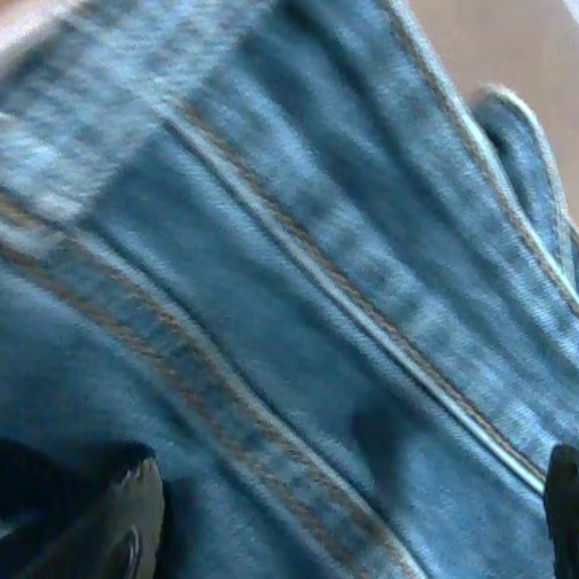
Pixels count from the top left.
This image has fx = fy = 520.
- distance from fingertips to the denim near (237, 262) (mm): 127
